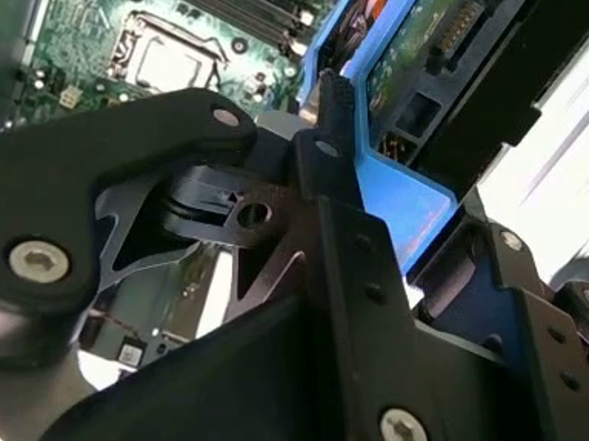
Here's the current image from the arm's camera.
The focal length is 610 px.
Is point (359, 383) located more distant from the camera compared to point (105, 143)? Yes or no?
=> No.
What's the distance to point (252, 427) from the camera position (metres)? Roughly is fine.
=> 0.07
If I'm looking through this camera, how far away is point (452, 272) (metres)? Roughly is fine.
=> 0.13
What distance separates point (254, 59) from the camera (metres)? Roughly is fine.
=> 0.42
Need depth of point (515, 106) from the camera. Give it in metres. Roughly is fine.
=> 0.13
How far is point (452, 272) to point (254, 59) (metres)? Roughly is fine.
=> 0.32
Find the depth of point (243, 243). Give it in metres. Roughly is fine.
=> 0.11
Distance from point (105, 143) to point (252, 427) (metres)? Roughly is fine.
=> 0.05
